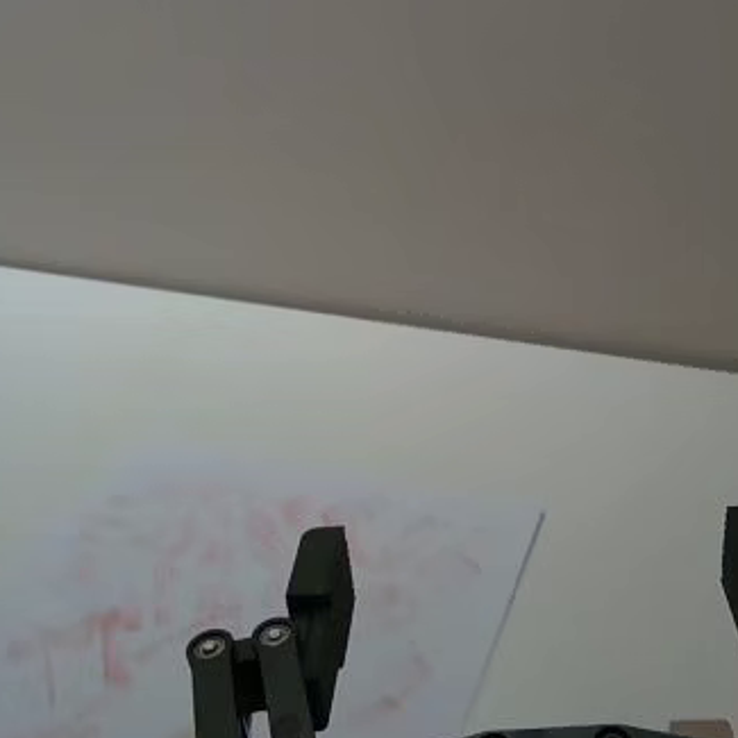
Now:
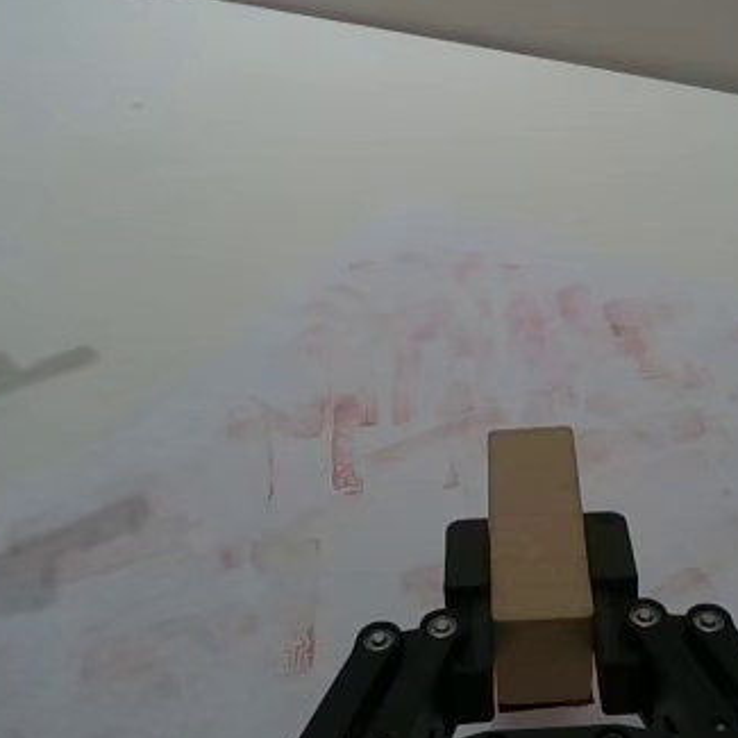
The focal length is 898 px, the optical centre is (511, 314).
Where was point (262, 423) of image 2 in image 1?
[40, 642]
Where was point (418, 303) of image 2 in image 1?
[171, 525]
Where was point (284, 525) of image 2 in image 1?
[66, 720]
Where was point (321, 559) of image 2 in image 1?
out of view
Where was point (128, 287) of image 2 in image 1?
out of view
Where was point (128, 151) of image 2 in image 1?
out of view
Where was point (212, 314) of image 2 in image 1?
out of view
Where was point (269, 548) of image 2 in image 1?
out of view
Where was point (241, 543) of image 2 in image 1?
out of view
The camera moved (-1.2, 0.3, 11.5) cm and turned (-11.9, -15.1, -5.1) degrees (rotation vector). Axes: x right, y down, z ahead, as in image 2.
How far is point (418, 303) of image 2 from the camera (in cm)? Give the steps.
Same point in image 1: (171, 525)
Lens distortion: small
Corrected for the turn = (171, 525) rotated by (11.9, 15.1, 5.1) degrees = (420, 309)
Shift in y = 309 − 303 = 6 px, too small to triangulate
Estimated depth ≈ 32.7 cm
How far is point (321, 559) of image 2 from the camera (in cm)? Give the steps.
Same point in image 1: out of view, so can't triangulate
Estimated depth ≈ 24.1 cm
